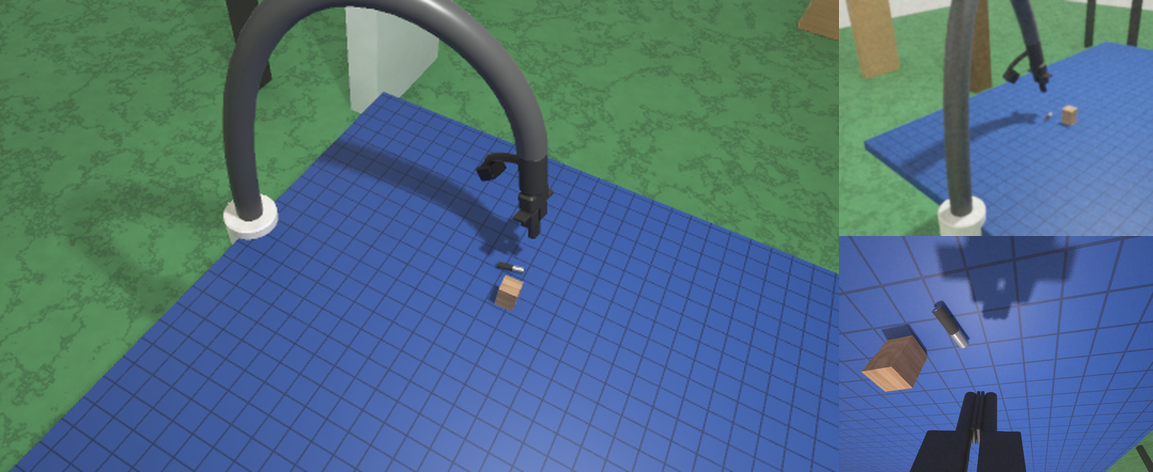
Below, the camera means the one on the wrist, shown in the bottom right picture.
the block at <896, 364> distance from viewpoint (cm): 13.7
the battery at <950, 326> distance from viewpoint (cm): 14.3
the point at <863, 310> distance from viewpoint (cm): 14.6
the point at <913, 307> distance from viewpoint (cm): 14.2
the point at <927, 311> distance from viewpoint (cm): 14.5
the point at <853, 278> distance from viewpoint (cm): 12.6
